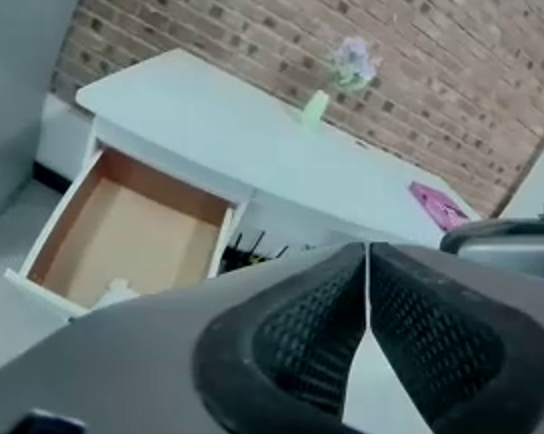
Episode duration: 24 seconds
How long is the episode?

The episode lasts 24 seconds.

Let me check the distance from the surface at (x=519, y=181) to the drawer at (x=129, y=229).

About 73 inches.

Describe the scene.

A white cabinet with a drawer pulled out stands against a brick-patterned wall, seen at a tilt. On top are a pale green vase with light purple and bluish flowers and a flat pink item. Dark gripper fingers fill part of the foreground.

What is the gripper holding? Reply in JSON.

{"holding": null}

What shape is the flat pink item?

It looks roughly rectangular.

